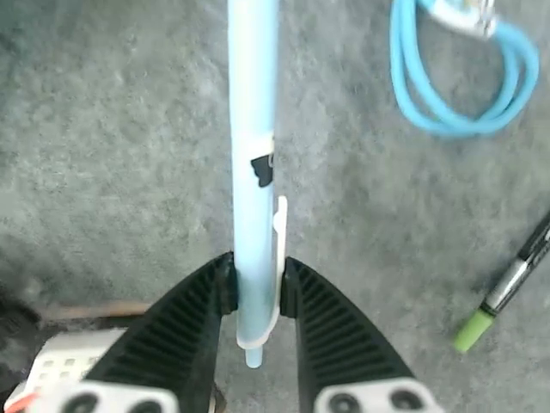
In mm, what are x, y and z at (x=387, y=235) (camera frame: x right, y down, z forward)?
(55, 15, 205)

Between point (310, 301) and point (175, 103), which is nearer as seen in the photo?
point (310, 301)

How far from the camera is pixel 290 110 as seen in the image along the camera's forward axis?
18.1 centimetres

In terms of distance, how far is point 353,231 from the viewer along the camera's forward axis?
203mm

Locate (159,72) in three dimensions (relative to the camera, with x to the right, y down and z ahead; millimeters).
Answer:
(-55, -59, 172)

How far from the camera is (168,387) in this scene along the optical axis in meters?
0.080

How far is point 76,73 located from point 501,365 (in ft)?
0.924

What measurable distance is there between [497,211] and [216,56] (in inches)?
6.33

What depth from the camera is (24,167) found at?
0.183 m

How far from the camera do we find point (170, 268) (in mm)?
204

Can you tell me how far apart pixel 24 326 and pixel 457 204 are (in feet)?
0.782

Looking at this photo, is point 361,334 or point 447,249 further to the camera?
point 447,249

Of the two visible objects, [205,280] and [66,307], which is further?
[66,307]

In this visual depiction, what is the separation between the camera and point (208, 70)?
17.3 centimetres

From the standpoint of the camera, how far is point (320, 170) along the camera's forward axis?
0.628ft

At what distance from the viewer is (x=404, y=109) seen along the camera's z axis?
0.181m

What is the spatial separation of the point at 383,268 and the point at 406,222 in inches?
1.12

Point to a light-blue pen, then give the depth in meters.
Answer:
[253,129], 0.096 meters
